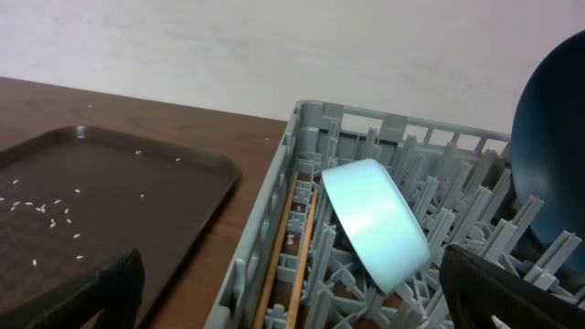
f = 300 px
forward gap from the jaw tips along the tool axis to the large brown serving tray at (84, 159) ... 0.30 m
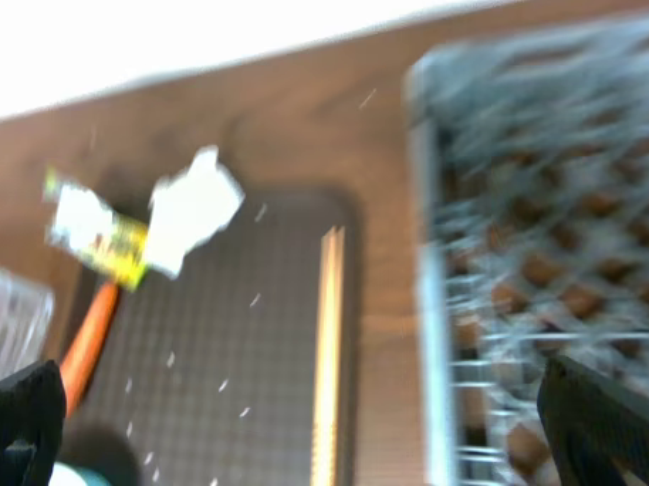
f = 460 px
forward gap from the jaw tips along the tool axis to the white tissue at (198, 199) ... 0.37 m
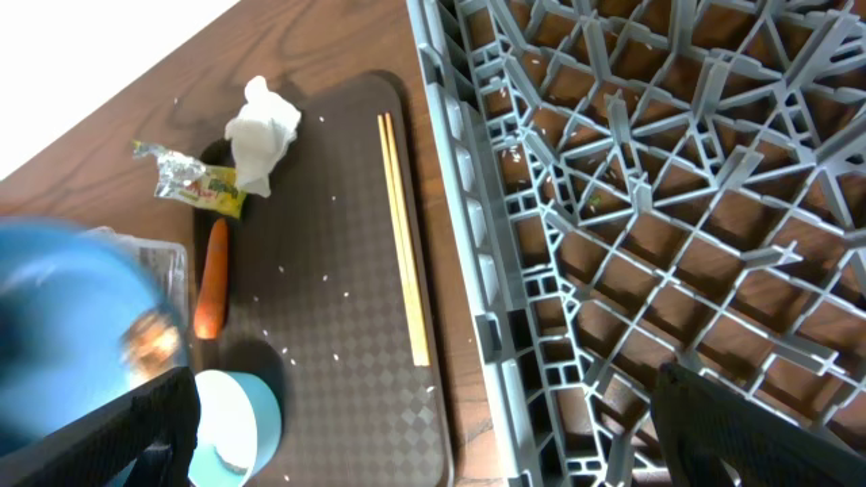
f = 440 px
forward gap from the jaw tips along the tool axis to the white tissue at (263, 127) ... 0.41 m
